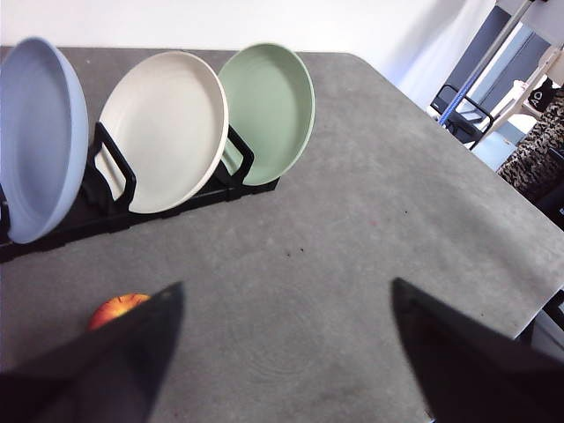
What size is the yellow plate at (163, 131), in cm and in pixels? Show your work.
Actual span ≈ 20.0 cm
Opposite edges: (124, 208), (200, 58)
Apparent span = sqrt((200 - 124)^2 + (208 - 58)^2) = 168 px
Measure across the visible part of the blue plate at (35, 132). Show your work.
Actual span ≈ 18.2 cm
Opposite edges: (44, 40), (44, 235)
Apparent span = 235 - 40 = 195 px
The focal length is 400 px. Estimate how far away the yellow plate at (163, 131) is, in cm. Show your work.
Depth = focal length * actual span / apparent span = 400 * 20.0 / 168 = 47.6 cm
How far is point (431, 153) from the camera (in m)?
0.90
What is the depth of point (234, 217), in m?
0.56
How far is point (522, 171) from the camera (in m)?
1.63
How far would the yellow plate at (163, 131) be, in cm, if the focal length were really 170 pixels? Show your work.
Depth = focal length * actual span / apparent span = 170 * 20.0 / 168 = 20.2 cm
